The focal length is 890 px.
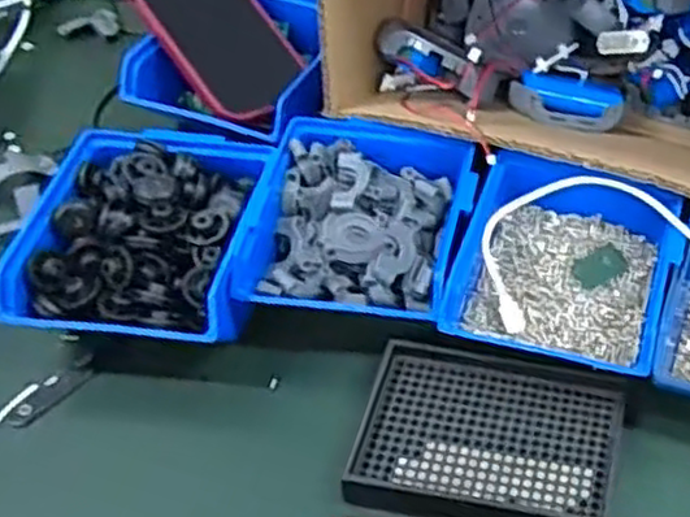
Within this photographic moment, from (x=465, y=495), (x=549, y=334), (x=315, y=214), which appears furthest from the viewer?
(x=315, y=214)

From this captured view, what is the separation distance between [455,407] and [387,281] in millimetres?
83

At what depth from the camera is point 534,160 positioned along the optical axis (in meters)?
0.527

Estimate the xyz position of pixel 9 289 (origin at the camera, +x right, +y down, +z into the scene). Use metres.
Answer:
(-0.168, 0.016, 0.526)

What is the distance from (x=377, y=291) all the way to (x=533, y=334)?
0.314ft

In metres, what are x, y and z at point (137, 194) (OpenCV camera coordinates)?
(-0.107, -0.035, 0.533)

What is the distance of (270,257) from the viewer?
54.8cm

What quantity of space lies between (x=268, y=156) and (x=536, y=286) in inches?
7.05

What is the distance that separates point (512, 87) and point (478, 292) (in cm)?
15.4

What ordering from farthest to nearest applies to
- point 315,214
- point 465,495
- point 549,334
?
point 315,214 > point 549,334 > point 465,495

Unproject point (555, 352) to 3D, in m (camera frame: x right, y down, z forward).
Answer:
(0.119, 0.053, 0.491)

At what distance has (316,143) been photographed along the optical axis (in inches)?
22.42

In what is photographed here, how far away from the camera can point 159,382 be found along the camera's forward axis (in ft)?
1.794

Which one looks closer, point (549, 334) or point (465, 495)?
point (465, 495)

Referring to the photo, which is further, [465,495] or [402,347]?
[402,347]

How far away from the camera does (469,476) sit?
18.04 inches

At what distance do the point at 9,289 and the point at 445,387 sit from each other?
0.234 metres

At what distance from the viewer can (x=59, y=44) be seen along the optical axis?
77.7 centimetres

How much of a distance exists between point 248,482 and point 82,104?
353 millimetres

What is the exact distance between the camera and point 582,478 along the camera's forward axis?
1.457ft

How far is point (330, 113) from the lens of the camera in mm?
576

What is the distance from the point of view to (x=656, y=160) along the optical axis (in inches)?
20.64
